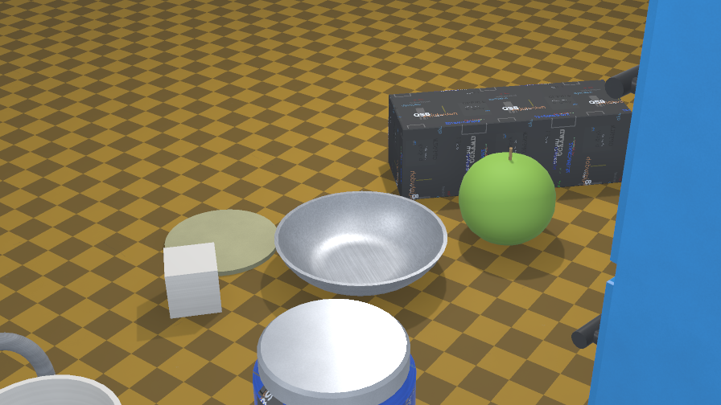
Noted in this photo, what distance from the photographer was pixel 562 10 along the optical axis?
4.095ft

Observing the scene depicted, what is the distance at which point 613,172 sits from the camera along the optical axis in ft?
2.815

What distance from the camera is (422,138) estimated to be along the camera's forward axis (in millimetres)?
812

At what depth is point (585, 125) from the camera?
2.720ft

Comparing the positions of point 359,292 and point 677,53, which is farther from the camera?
point 359,292

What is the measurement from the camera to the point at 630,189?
428 mm

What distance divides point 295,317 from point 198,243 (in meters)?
0.269

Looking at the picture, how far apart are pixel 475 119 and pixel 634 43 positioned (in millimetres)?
416

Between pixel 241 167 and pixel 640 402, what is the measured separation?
509 millimetres

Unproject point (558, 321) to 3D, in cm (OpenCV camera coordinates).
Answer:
(14.3, 8.6, 69.6)

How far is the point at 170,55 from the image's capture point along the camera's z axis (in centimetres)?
112.8

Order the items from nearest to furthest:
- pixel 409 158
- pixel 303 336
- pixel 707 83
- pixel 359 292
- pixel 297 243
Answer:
pixel 707 83 → pixel 303 336 → pixel 359 292 → pixel 297 243 → pixel 409 158

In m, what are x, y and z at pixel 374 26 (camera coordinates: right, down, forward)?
(0.018, -0.221, 1.205)

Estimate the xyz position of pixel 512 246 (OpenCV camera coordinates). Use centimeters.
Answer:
(12.3, 3.6, 77.9)

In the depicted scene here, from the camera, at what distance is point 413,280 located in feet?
2.289

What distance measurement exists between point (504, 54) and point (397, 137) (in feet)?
1.115

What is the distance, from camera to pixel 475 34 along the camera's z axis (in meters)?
1.176

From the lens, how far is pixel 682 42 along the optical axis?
382mm

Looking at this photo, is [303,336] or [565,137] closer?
[303,336]

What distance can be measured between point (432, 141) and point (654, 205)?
403 mm

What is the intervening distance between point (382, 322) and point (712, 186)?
0.657 ft

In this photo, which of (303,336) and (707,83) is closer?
(707,83)

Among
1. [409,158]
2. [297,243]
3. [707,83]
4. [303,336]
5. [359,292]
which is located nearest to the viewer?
[707,83]
